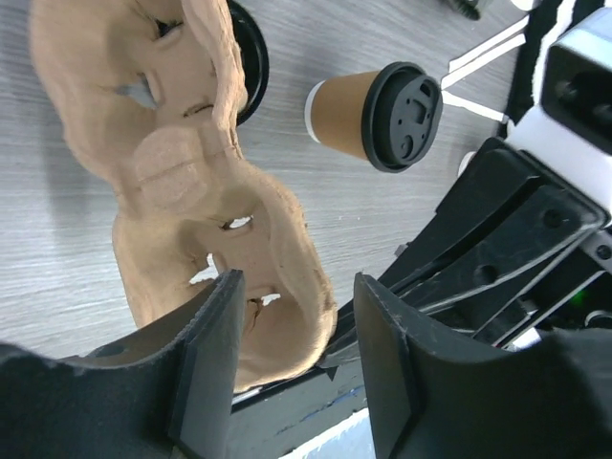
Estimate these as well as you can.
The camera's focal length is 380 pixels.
- If we only count the gripper's forward direction, how far is the round black plastic lid located at (255, 64) from the fingertips? Roughly is fine.
- 0.19 metres
- Please report the left/right offset of the round black plastic lid located at (255, 64) from the gripper. Roughly is fine.
- Left: 0.03 metres
- How far ahead along the tool axis is the brown pulp cup carrier located at (177, 171) from the TCP? Roughly is fine.
- 0.04 metres
